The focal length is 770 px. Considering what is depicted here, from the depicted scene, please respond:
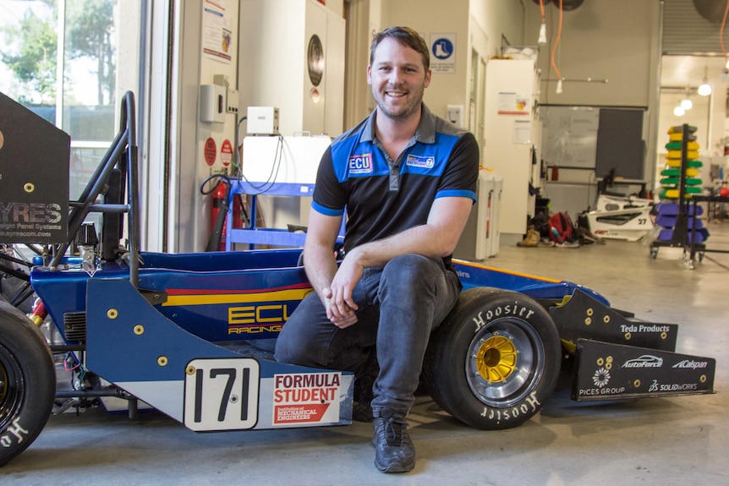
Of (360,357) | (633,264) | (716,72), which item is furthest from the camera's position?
(716,72)

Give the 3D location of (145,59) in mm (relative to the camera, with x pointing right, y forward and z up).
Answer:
(-1470, 5133, 1229)

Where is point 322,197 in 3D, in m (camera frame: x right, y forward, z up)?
(-0.15, 2.67, 0.16)

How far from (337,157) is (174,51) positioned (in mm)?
2931

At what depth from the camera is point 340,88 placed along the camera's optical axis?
716cm

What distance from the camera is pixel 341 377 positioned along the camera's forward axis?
2479 millimetres

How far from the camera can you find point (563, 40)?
53.1 ft

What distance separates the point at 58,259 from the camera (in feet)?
7.70

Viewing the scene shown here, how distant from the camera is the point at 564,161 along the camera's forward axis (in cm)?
1605

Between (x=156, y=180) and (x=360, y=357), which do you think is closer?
(x=360, y=357)

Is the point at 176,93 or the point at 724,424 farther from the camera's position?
the point at 176,93

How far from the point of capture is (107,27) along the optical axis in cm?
510

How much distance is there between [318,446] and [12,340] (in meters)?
0.98

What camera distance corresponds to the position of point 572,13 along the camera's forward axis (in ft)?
53.1

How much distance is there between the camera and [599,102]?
16.0 metres

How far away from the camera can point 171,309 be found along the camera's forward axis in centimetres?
245

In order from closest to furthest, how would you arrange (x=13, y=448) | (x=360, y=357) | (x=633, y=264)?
(x=13, y=448) < (x=360, y=357) < (x=633, y=264)

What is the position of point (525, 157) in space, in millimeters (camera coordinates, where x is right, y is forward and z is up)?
(2347, 11164, 1244)

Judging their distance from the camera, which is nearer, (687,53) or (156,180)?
(156,180)

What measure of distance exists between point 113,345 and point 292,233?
2930 mm

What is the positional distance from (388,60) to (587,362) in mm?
1302

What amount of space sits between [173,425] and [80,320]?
0.54 meters

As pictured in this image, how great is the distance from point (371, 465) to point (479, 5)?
30.5ft
